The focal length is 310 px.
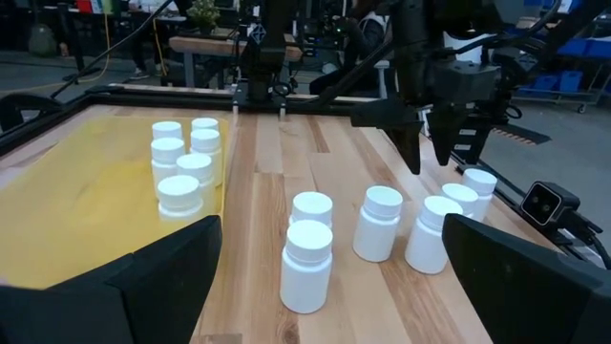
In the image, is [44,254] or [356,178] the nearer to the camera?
[44,254]

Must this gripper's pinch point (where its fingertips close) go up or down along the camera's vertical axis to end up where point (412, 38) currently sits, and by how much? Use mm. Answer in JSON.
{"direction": "up", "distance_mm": 172}

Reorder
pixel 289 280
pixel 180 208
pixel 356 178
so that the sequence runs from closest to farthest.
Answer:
pixel 289 280
pixel 180 208
pixel 356 178

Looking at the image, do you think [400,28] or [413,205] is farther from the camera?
[413,205]

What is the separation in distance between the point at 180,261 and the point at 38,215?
1.186 feet

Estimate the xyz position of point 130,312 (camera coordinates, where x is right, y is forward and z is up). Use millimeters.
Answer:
(-36, 62, -28)

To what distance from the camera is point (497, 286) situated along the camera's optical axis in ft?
0.26

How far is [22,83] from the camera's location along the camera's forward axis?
3107mm

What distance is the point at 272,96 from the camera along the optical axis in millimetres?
745

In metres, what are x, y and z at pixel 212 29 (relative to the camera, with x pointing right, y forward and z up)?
(-0.735, 2.365, 1.121)

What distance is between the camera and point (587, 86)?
13.228 feet

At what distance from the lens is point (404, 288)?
11.47 inches

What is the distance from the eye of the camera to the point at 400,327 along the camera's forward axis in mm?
254

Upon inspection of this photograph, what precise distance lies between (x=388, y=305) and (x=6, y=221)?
1.283 ft

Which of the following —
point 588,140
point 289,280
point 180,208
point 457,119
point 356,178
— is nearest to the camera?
point 289,280

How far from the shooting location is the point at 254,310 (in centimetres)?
25.5

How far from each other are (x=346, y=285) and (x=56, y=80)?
4.20 metres

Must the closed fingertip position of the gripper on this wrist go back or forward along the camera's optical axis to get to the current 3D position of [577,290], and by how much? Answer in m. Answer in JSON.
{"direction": "back", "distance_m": 0.051}

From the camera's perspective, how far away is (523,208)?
416 mm

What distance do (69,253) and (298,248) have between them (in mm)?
228

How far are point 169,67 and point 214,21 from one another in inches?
45.67

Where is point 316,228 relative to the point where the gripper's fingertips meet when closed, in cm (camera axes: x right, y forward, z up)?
(-0.3, 13.2, -2.3)

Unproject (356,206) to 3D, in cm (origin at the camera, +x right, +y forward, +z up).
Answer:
(6.4, 40.6, -4.2)

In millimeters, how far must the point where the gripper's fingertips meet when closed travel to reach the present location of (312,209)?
157

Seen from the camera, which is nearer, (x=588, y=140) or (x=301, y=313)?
(x=301, y=313)

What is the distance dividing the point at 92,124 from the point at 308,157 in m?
0.32

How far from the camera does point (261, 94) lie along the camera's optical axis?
2.365 ft
